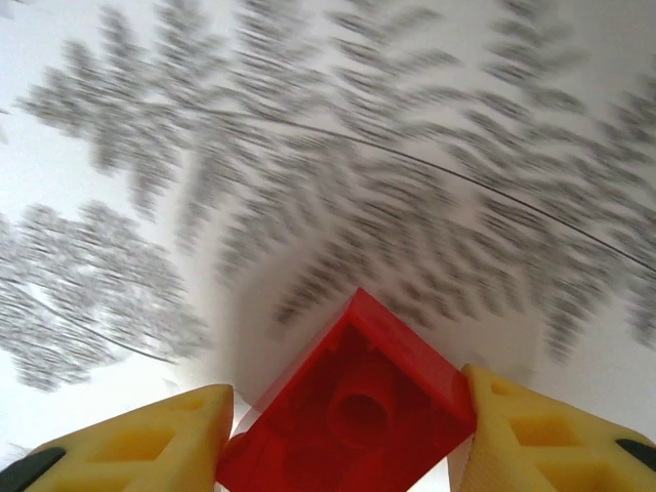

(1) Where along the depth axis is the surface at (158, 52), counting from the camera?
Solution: I'd say 9.0 centimeters.
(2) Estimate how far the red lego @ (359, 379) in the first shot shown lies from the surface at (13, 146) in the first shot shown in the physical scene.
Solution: They're about 10.1 centimeters apart.
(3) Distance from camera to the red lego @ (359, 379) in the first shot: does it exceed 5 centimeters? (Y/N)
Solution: Y
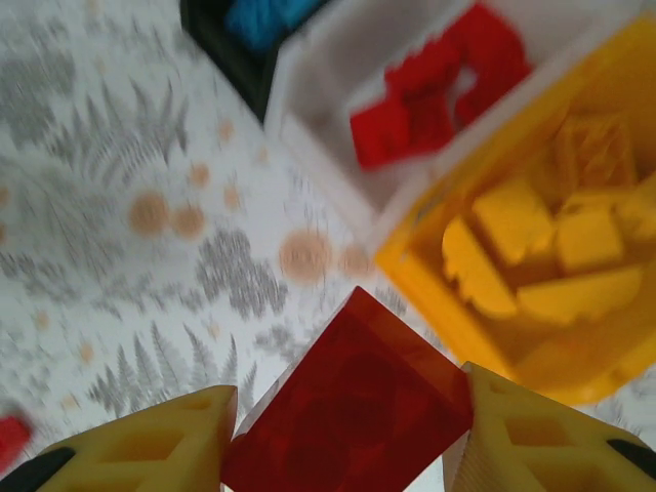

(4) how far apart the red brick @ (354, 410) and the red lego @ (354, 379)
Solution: Roughly 0.6 centimeters in a straight line.
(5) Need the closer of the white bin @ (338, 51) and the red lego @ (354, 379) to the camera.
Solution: The red lego is closest.
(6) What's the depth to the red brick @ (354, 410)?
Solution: I'd say 8.0 centimeters.
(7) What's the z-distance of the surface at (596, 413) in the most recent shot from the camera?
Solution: About 24.1 centimeters.
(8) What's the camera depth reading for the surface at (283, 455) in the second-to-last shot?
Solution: About 8.1 centimeters from the camera.
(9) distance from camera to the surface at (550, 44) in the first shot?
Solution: I'd say 8.0 centimeters.
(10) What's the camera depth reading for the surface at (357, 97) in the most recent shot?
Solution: 30.1 centimeters.
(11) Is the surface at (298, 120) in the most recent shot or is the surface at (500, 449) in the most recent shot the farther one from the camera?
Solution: The surface at (298, 120) in the most recent shot lies farther out.
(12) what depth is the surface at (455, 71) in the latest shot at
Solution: Approximately 27.1 centimeters.
